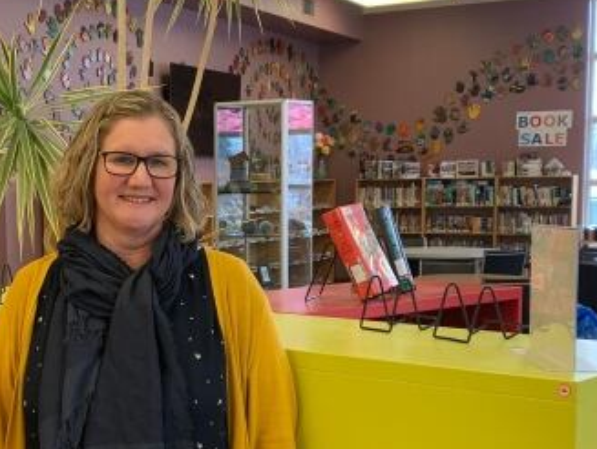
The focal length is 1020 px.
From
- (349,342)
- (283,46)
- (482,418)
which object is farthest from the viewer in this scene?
(283,46)

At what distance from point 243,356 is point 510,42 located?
38.3ft

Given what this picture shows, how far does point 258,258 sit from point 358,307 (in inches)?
252

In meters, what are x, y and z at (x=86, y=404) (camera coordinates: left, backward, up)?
(0.34, -1.62, -0.29)

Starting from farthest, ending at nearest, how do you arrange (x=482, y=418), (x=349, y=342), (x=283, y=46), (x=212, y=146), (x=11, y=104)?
1. (x=283, y=46)
2. (x=212, y=146)
3. (x=11, y=104)
4. (x=349, y=342)
5. (x=482, y=418)

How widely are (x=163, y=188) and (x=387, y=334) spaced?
0.56m

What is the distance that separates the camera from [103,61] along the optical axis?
30.5 feet

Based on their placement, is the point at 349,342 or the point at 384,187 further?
the point at 384,187

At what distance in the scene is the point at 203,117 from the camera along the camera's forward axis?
10.7 metres

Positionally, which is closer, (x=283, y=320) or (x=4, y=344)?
(x=4, y=344)

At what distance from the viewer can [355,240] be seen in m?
2.45

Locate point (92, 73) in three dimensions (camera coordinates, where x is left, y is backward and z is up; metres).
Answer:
(1.83, -9.08, 1.34)

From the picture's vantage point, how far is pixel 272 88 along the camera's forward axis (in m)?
12.3

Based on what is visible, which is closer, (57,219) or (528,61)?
(57,219)

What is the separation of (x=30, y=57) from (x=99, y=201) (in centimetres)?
681

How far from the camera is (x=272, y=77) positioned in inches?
483

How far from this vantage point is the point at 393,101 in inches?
522

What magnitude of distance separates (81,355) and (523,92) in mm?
11749

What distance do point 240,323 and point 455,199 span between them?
11.3 metres

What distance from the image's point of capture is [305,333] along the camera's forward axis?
2040mm

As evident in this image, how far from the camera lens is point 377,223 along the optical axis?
302 centimetres

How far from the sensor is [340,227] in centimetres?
246

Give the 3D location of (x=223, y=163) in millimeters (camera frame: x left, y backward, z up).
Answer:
(695, -9516, 558)
